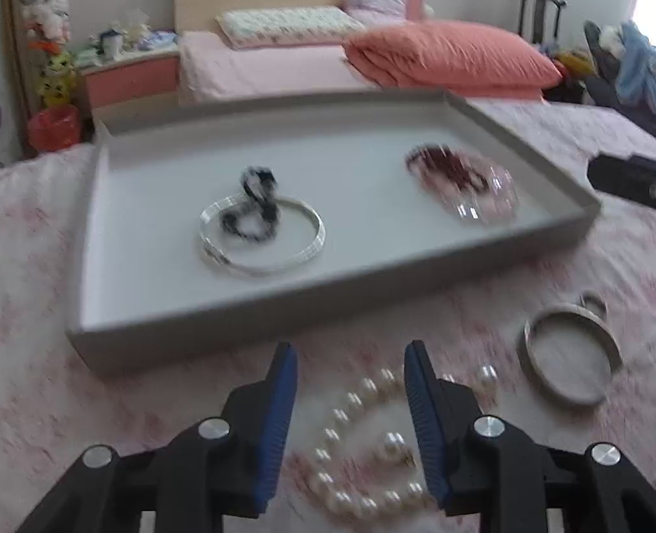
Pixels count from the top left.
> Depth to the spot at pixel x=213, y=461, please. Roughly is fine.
3 inches
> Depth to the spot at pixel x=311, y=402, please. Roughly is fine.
6 inches
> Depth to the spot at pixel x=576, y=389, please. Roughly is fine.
7 inches
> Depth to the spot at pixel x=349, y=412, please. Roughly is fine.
6 inches
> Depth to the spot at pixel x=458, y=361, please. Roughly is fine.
7 inches
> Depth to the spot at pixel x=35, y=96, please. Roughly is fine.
58 inches
